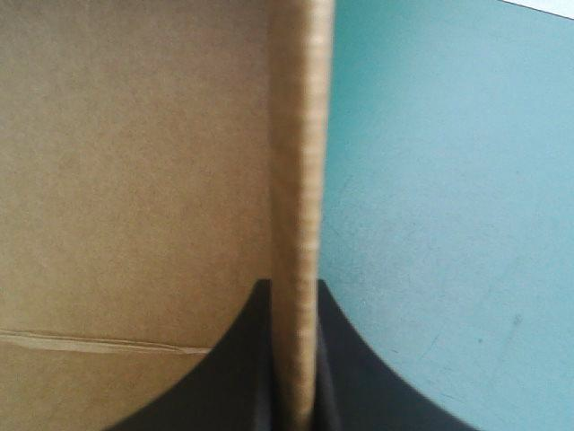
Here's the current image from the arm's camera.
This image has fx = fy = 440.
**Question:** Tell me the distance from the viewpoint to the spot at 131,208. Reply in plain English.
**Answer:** The camera sees the spot at 131,208 at a depth of 174mm.

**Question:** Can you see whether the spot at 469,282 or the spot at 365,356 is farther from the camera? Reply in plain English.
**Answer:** Between the spot at 469,282 and the spot at 365,356, the more distant from the lens is the spot at 469,282.

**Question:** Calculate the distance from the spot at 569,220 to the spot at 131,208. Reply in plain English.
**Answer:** Straight-line distance, the spot at 569,220 to the spot at 131,208: 409mm.

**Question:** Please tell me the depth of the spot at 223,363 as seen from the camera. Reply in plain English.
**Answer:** In this image, the depth of the spot at 223,363 is roughly 79mm.

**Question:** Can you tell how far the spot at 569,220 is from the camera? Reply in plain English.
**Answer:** The estimated depth of the spot at 569,220 from the camera is 420mm.

